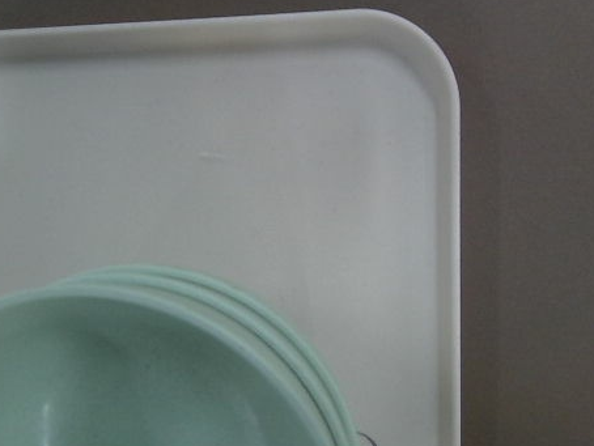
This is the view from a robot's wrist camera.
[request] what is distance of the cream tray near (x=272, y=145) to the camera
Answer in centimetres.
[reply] It's about 22.7 cm away.
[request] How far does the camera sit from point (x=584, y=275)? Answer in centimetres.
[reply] It's about 22.4 cm away.
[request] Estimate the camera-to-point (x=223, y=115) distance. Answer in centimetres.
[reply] Looks like 22.8 cm.
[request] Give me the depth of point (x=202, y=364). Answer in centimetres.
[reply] Roughly 20.5 cm.
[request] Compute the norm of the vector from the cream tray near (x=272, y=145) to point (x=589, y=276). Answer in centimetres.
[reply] Approximately 12.7 cm.
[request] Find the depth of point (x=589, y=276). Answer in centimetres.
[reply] Estimated at 22.4 cm.
